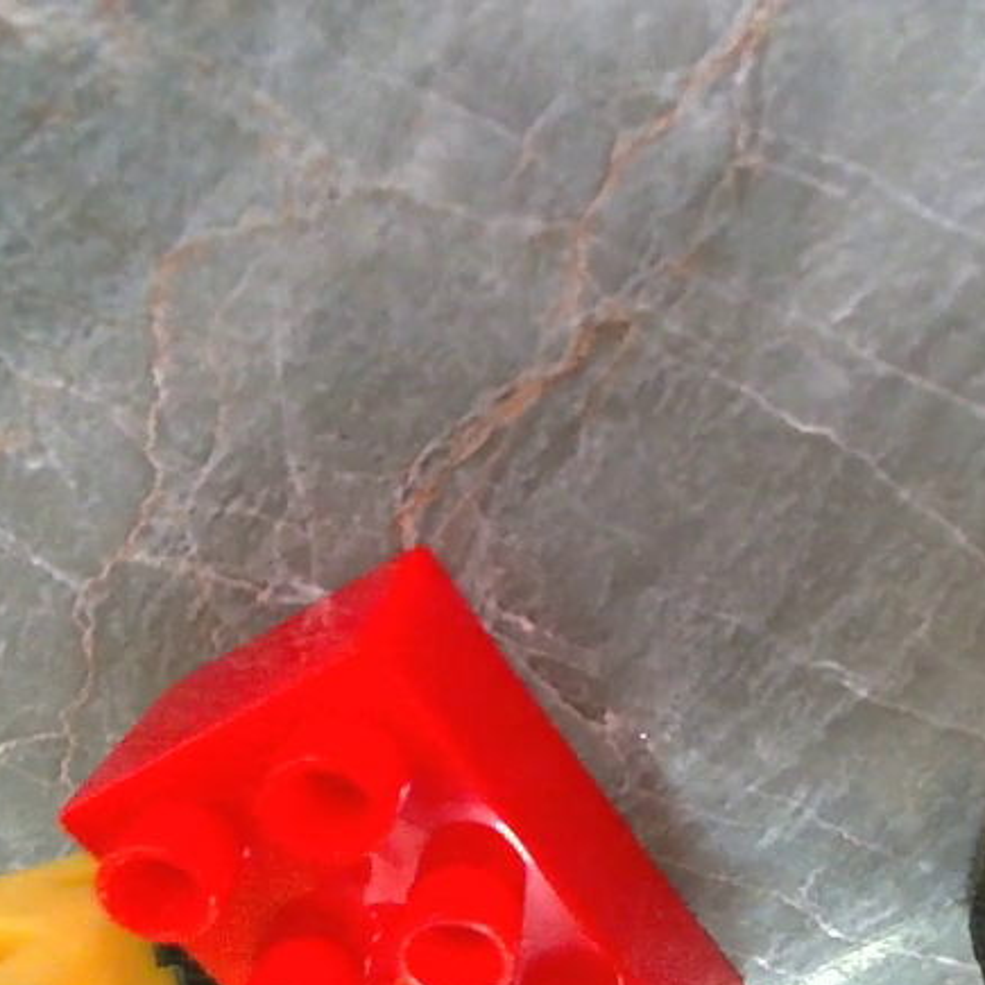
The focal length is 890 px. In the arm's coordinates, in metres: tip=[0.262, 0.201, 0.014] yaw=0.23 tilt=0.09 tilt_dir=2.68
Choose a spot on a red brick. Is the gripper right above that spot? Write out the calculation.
Red brick: pixel (415, 861)
Spot straight below the gripper: (608, 869)
Offset right in the image ≈ -0.014 m
Offset up in the image ≈ 0.019 m
Image right, in the arm's axes = (cos(yaw), sin(yaw)) = (cos(0.23), sin(0.23)) = (0.974, 0.228)
Image up, in the arm's axes = (-sin(yaw), cos(yaw)) = (-0.228, 0.974)
Move = offset right × image right + offset up × image up = -0.014 × (0.974, 0.228) + 0.019 × (-0.228, 0.974) = (-0.018, 0.015) m
Target = tip + move = (0.262, 0.201) + (-0.018, 0.015) = (0.244, 0.216) m
Distance to move = √((-0.018)² + 0.015²) = 0.023 m
Lined up (within 0.02 m)? 0.023 ≥ 0.02, so no
